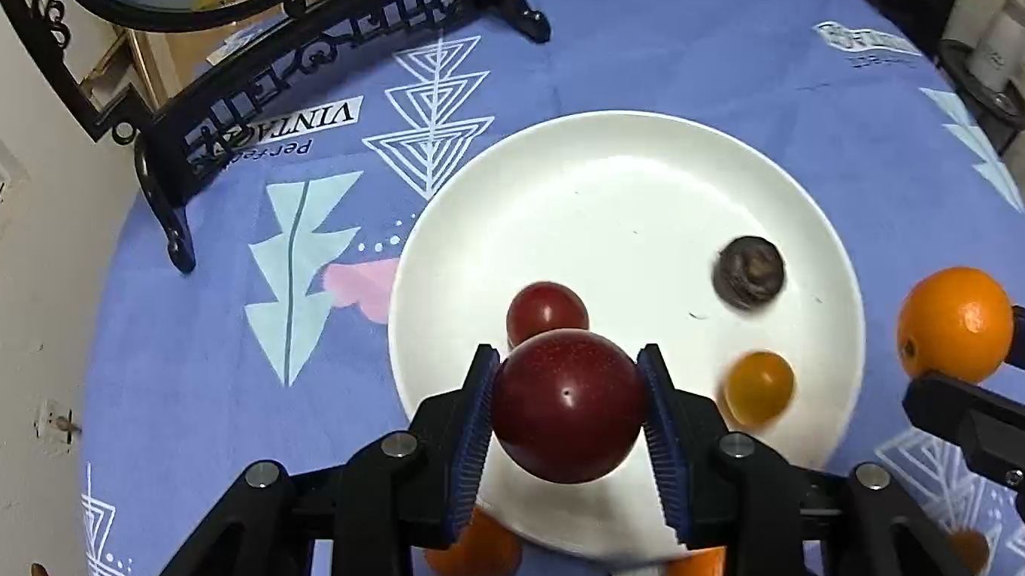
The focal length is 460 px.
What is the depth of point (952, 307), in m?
0.083
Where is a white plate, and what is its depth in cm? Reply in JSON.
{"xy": [617, 185], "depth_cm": 29.3}
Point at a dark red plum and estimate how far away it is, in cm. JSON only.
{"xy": [568, 404], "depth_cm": 9.4}
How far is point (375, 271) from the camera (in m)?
0.277
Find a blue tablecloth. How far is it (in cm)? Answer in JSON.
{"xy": [685, 50], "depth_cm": 38.1}
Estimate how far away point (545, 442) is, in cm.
9.4
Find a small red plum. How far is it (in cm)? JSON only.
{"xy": [545, 310], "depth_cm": 21.4}
